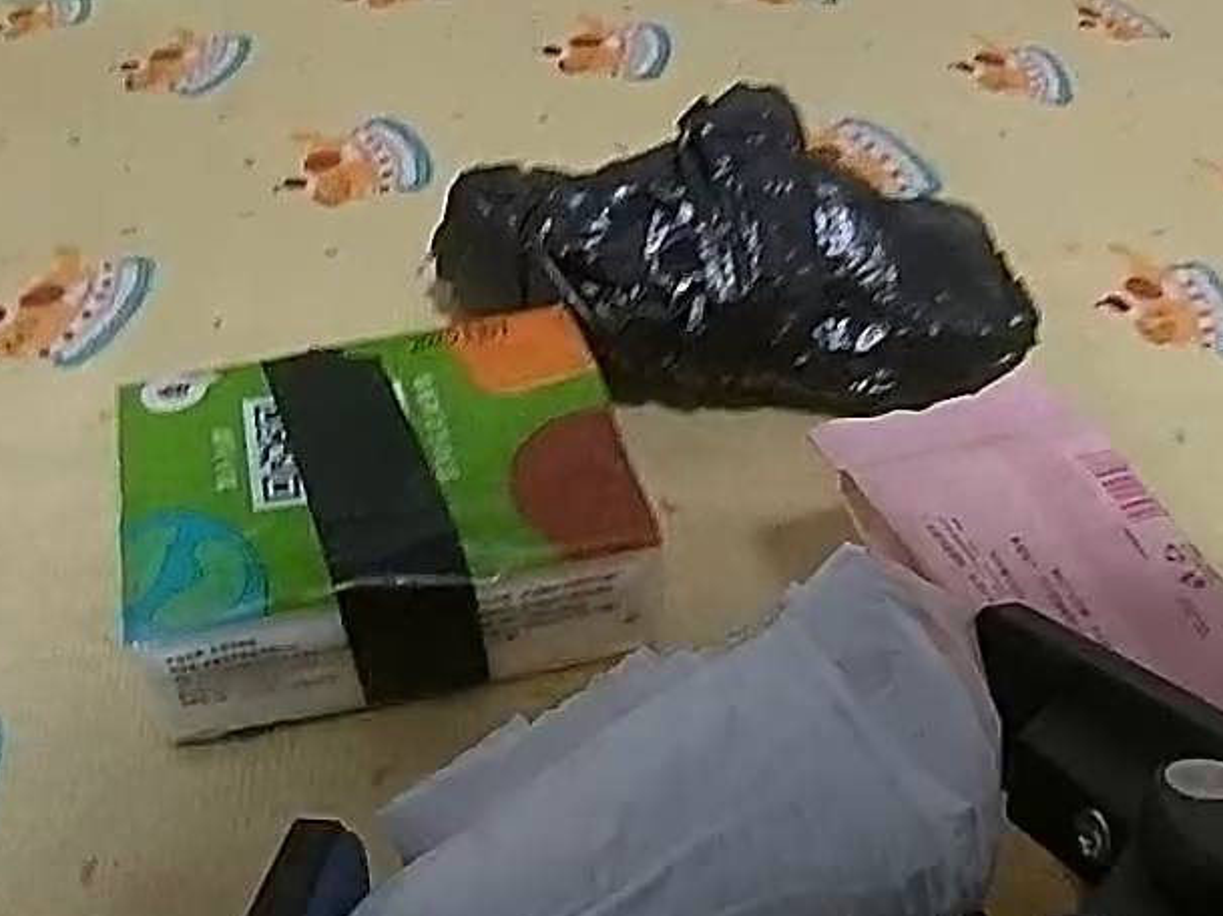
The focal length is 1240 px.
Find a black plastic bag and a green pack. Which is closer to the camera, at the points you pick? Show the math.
Black plastic bag: pixel (723, 268), depth: about 19.1 cm
Green pack: pixel (256, 613), depth: about 14.9 cm
Compare the depths: 14.9 < 19.1
Closer: green pack
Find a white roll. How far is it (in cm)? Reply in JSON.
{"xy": [770, 812], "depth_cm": 9.8}
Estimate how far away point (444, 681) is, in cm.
16.5
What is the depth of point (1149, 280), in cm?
25.1
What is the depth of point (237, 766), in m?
0.160
